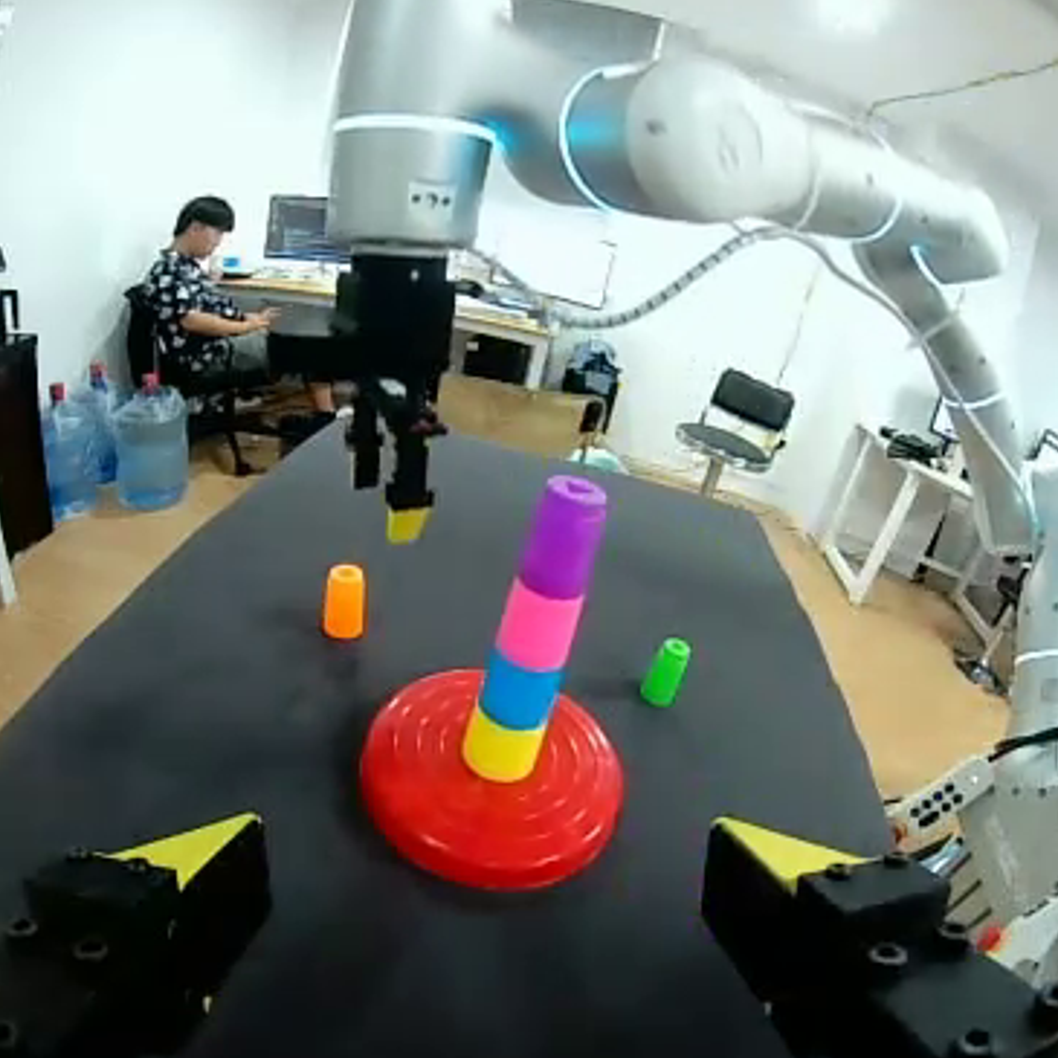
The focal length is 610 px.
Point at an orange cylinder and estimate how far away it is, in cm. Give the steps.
Pixel: (346, 601)
Edge pixels: (340, 640), (347, 565)
Span in pixels = √((347 - 340)² + (640 - 565)²) = 75 px
Physical span ≈ 6.2 cm
Distance from the camera = focal length × physical span / span in pixels = 610 × 6.2 / 75 = 50.4 cm
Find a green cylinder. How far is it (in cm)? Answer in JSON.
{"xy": [665, 668], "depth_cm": 47.3}
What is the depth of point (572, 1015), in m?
0.266
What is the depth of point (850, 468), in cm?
244.0
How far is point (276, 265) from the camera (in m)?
2.389
